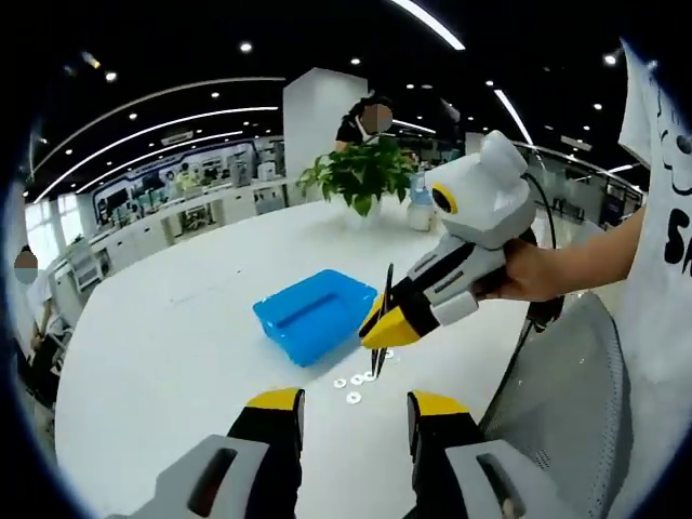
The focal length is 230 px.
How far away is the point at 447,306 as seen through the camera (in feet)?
0.488

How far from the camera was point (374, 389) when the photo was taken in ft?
0.862

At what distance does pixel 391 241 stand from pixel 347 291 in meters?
0.329

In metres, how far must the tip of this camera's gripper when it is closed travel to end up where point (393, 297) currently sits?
0.094

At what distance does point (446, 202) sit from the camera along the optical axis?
0.146 meters

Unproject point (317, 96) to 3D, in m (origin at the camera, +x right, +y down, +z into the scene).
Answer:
(-0.515, -2.298, 2.152)

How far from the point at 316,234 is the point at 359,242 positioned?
173 mm

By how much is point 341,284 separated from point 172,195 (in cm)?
550.2

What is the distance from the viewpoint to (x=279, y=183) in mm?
2687

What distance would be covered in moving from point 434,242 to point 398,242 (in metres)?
0.116

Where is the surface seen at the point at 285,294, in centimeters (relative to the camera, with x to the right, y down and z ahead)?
(-11.9, 2.6, 36.2)

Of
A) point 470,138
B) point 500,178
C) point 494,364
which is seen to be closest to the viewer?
point 500,178

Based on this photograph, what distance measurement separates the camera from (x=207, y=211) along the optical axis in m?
3.814

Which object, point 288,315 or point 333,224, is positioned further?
point 333,224

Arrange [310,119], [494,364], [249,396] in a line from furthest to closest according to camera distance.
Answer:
1. [310,119]
2. [494,364]
3. [249,396]

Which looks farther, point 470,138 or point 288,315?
point 470,138

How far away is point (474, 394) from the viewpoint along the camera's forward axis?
0.791 ft

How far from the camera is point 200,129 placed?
335.7 cm

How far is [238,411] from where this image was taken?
22.4 cm

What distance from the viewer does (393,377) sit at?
0.278 m

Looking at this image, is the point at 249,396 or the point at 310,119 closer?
the point at 249,396

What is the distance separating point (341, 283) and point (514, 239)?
31.7 cm

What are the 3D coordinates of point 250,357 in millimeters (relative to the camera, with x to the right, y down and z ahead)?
(-164, 120, 304)

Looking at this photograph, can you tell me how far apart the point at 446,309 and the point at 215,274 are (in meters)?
0.591

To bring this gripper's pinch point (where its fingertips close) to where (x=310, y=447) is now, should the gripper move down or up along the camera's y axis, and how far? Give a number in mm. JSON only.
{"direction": "down", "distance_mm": 124}

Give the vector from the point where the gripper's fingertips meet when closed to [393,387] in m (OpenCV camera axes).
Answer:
(0.041, 0.080, 0.149)

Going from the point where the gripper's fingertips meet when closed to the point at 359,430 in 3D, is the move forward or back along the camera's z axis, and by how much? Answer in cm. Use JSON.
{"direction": "forward", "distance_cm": 9.8}
